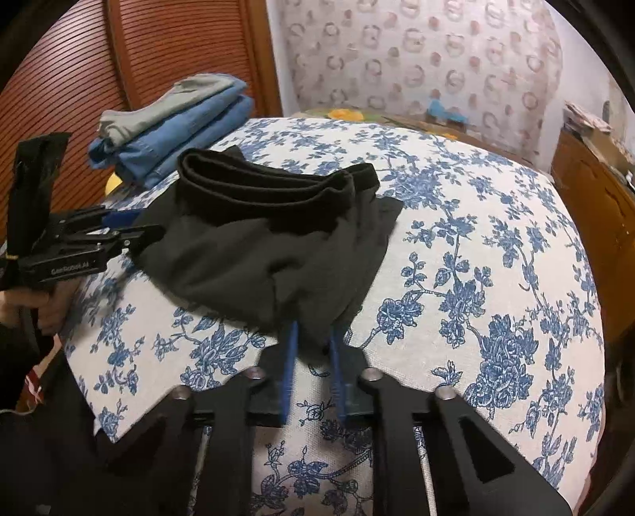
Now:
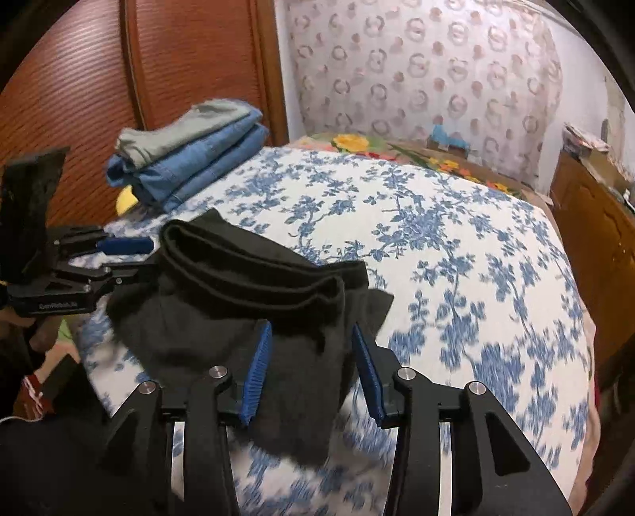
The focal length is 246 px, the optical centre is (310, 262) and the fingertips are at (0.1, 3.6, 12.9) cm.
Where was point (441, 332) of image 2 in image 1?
[441, 300]
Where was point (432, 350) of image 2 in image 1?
[430, 321]
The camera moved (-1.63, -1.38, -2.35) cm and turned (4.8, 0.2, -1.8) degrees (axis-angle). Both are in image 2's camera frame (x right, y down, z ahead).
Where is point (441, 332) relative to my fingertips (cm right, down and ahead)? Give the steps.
Match in image 1: (441, 300)
Lens distortion: too large to triangulate
Depth by eye ≈ 15.5 cm
Right of the camera ≈ 9.5 cm
Down from the camera ≈ 5.1 cm
From the fingertips = (right, down, depth) − fingertips = (9.5, 5.1, 15.5) − (0.1, 3.6, 12.9) = (9.4, 1.5, 2.6) cm
Between the fingers? no
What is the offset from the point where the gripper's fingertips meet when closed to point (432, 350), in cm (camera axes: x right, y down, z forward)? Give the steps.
Match in image 1: (430, 321)
Lens distortion: too large to triangulate
Depth by eye ≈ 14.7 cm
Right of the camera ≈ 8.4 cm
Down from the camera ≈ 6.1 cm
From the fingertips = (right, down, depth) − fingertips = (8.4, 6.1, 14.7) − (0.1, 3.6, 12.9) = (8.3, 2.5, 1.8) cm
Between the fingers? no
